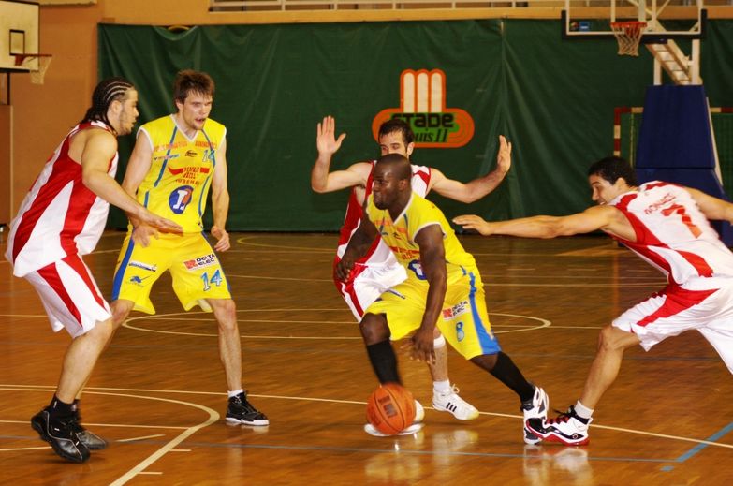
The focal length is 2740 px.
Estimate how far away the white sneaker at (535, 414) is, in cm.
1387.0
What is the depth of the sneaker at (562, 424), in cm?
1372.0
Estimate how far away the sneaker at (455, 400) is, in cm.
1470.0
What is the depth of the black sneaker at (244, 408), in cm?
1493.0
